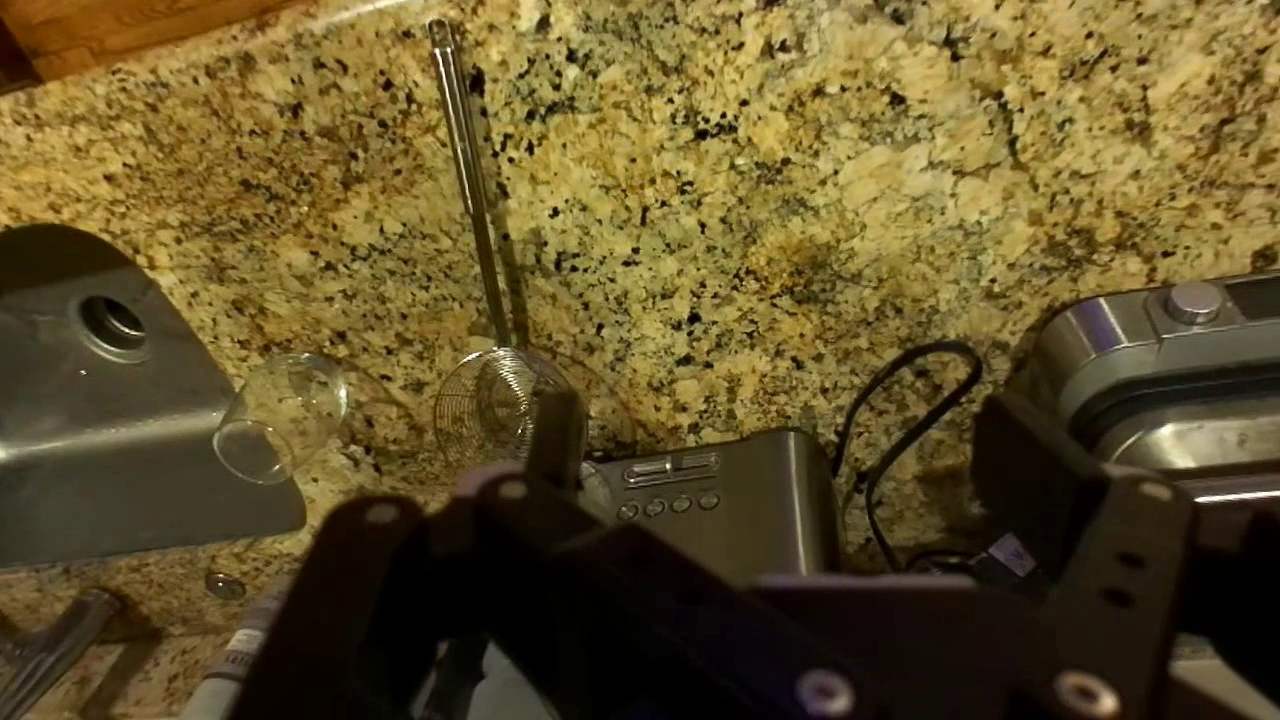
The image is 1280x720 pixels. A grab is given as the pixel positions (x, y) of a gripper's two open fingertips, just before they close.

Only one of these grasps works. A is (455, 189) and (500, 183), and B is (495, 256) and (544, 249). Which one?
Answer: A

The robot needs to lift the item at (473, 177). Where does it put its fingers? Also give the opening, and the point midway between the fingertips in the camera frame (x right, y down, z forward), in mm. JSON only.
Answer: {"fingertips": [[461, 212], [504, 211]], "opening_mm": 35, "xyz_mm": [-126, -117, 572]}

